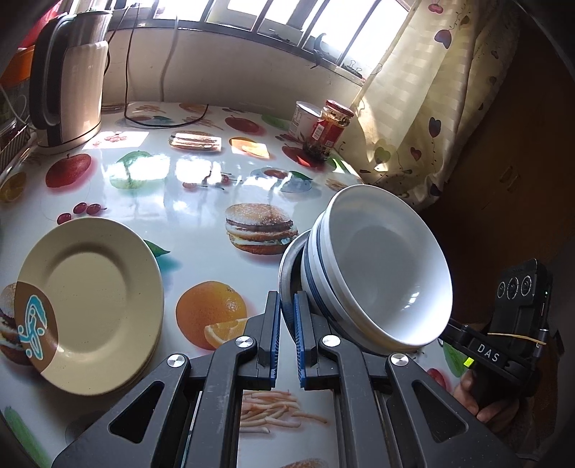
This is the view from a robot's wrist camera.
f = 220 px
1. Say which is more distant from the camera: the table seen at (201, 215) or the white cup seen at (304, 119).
the white cup
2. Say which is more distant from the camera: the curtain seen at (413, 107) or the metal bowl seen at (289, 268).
the curtain
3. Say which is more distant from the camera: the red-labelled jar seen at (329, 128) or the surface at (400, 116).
the surface at (400, 116)
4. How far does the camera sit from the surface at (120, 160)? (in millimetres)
237 mm
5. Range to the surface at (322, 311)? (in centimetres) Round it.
11 cm
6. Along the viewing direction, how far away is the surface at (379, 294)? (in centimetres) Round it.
15 cm
